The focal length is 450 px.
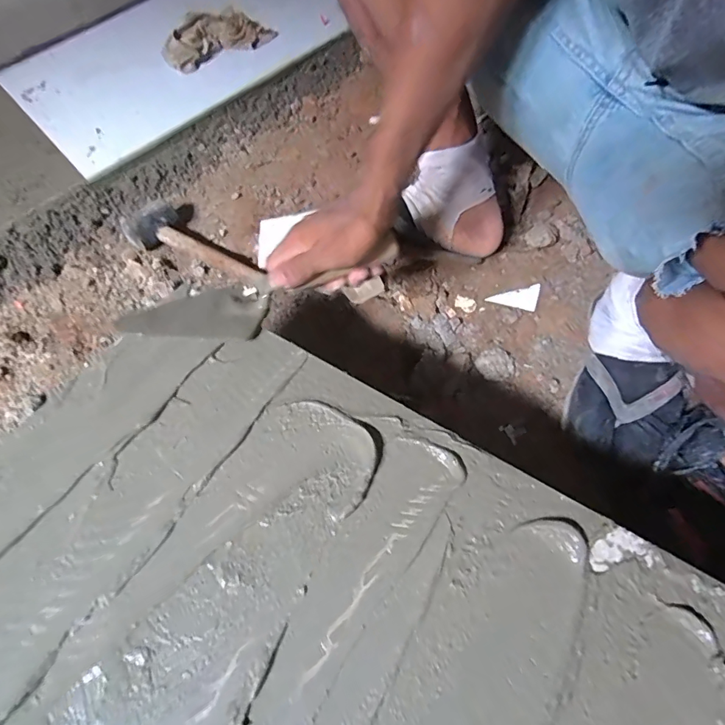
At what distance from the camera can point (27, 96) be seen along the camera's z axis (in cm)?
96.2

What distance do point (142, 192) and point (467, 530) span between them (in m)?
0.79

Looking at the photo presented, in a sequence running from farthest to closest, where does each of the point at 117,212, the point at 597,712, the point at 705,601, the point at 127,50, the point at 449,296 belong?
the point at 127,50, the point at 117,212, the point at 449,296, the point at 705,601, the point at 597,712

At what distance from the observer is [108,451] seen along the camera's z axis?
1.255ft

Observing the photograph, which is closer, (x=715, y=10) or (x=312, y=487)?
(x=715, y=10)

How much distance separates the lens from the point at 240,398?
0.41m

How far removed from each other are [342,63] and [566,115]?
0.70 m

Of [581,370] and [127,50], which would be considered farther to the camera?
[127,50]

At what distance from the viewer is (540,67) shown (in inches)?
15.54

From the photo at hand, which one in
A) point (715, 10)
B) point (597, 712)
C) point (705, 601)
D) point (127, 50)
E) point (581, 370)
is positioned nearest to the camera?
point (715, 10)

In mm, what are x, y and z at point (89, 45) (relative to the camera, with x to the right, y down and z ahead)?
(-659, -763, 1083)

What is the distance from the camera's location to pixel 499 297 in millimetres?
609

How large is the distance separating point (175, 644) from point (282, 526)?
0.10 m

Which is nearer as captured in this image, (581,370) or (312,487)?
(312,487)

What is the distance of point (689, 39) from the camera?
23.1 cm

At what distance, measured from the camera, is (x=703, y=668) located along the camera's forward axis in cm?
27.7

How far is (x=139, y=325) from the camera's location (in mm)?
428

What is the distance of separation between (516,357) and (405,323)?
0.493 ft

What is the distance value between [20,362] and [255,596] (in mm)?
560

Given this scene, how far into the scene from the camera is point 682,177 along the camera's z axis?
9.96 inches

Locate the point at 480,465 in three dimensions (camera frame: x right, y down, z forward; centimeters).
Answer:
(9.4, 8.2, 35.9)

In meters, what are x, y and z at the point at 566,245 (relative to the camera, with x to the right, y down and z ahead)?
(0.287, -0.165, 0.631)

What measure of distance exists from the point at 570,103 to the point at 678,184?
0.606 feet
